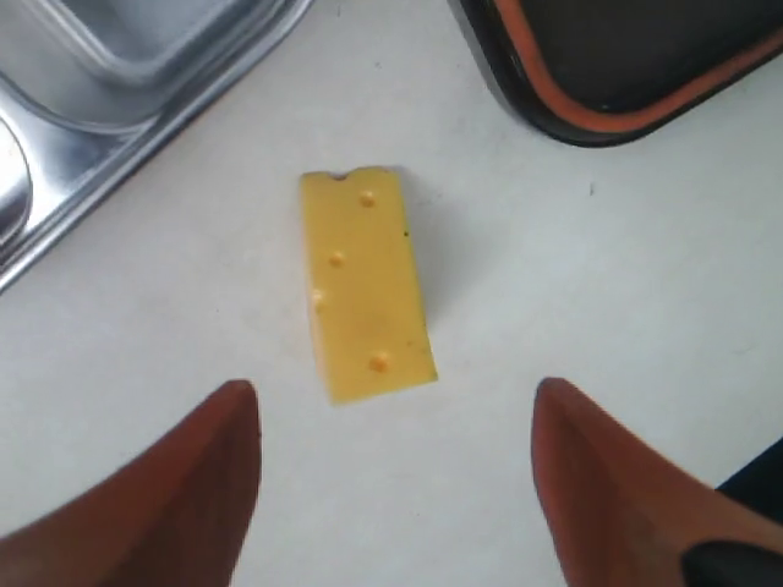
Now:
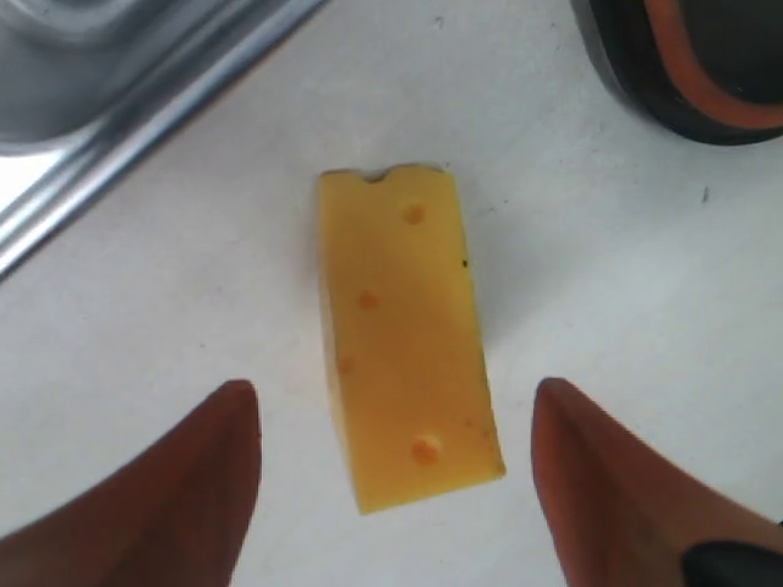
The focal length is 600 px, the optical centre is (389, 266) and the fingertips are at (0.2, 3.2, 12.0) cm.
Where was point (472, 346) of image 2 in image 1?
[413, 291]
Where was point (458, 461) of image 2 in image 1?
[402, 370]
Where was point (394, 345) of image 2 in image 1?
[355, 290]
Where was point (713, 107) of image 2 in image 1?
[574, 116]
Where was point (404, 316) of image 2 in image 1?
[362, 270]
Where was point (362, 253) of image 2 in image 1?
[331, 227]
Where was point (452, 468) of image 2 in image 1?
[398, 375]
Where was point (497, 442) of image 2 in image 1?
[431, 357]
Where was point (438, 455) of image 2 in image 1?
[388, 366]
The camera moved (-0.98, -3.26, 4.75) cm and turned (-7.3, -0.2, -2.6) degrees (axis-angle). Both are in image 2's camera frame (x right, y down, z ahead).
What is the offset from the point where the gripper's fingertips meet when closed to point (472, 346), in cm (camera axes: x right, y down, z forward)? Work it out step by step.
In image 1: (413, 291)
Lens distortion: small
Corrected for the turn = (413, 291) rotated by (7.3, 0.2, 2.6) degrees = (416, 216)
Shift in y = 216 - 346 = -130 px
Pixels from centre = 216 - 266 = -50 px
Depth = (focal length * move down - pixels from centre * move ahead) / shift = (600 * (-3.26) - (-50) * 4.75) / (-130) = (-1956 - (-237.5)) / (-130) = -1718.5 / (-130) = 13.2 cm
Right of the camera = (x - centre x) * depth / focal length = (472 - 389) * 13.2 / 600 = 1.8 cm
Down from the camera = (y - centre y) * depth / focal length = (346 - 266) * 13.2 / 600 = 1.8 cm
From the fingertips = (right, down, depth) - fingertips = (1.8, 1.8, 13.2) - (0.2, 3.2, 12.0) = (1.6, -1.4, 1.2) cm
Is that point where the fingertips would close? no
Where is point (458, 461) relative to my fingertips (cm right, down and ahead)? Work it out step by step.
In image 1: (402, 370)
Lens distortion: small
Corrected for the turn = (402, 370) rotated by (7.3, 0.2, 2.6) degrees = (401, 293)
Shift in y = 293 - 461 = -168 px
Pixels from centre = 293 - 266 = 27 px
Depth = (focal length * move down - pixels from centre * move ahead) / shift = (600 * (-3.26) - 27 * 4.75) / (-168) = (-1956 - 128.25) / (-168) = -2084.25 / (-168) = 12.4 cm
Right of the camera = (x - centre x) * depth / focal length = (458 - 389) * 12.4 / 600 = 1.4 cm
Down from the camera = (y - centre y) * depth / focal length = (461 - 266) * 12.4 / 600 = 4.0 cm
From the fingertips = (right, down, depth) - fingertips = (1.4, 4.0, 12.4) - (0.2, 3.2, 12.0) = (1.2, 0.8, 0.4) cm
Is that point where the fingertips would close? yes
